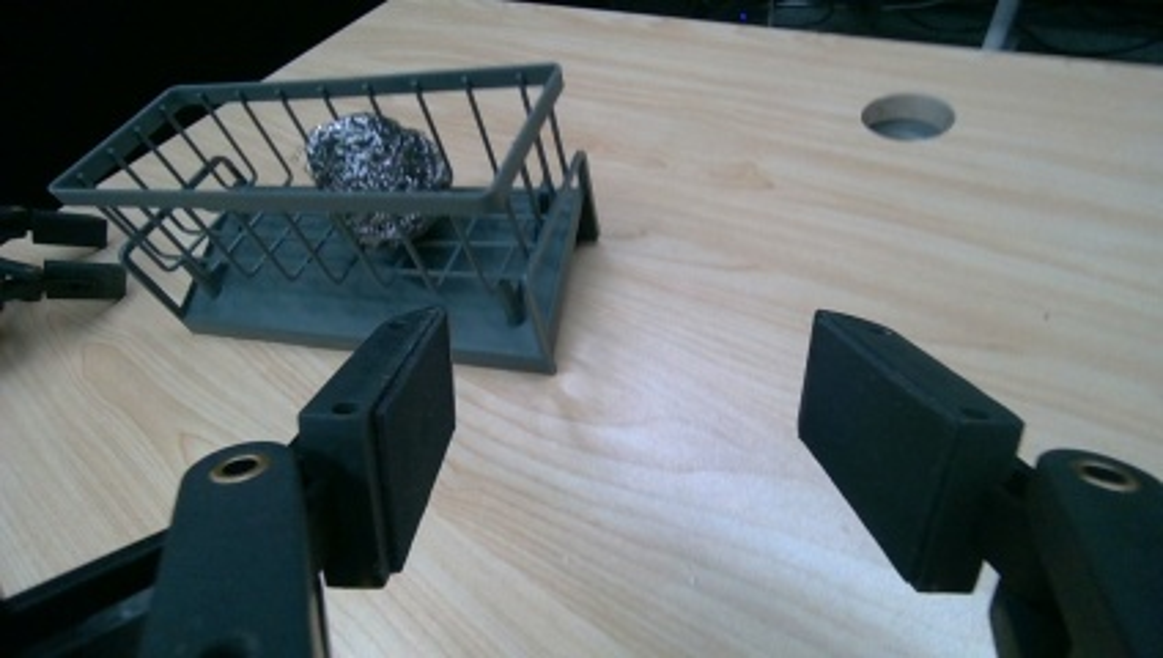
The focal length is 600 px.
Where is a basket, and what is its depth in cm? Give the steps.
Pixel: (231, 259)
Endpoints: (128, 243), (593, 215)
Apparent size = √((593 - 128)² + (243 - 215)²) = 466 px
Real size ≈ 24.5 cm
Distance = focal length × real size / apparent size = 600 × 24.5 / 466 = 31.5 cm
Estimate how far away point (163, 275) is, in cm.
39.7
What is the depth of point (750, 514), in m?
0.223
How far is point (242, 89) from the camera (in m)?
0.308
